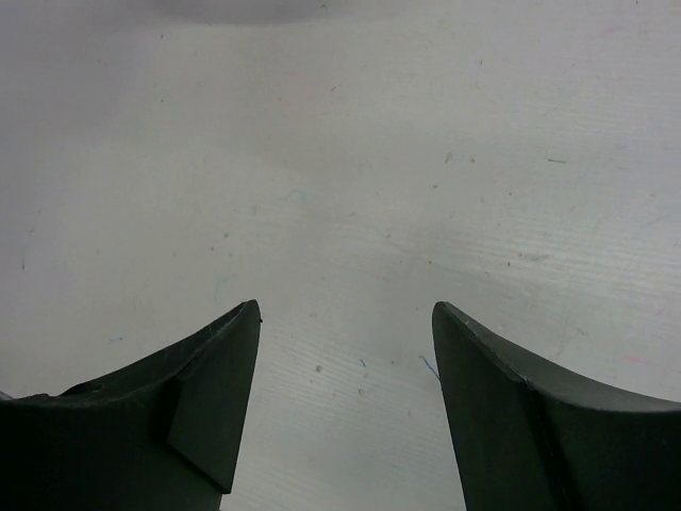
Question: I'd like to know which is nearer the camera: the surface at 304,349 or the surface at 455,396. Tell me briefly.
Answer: Going with the surface at 455,396.

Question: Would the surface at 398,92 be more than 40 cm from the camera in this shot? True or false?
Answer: false

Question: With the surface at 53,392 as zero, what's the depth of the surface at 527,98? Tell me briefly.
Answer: Something like -10.7 cm.

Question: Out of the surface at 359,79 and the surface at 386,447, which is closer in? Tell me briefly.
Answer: The surface at 386,447.

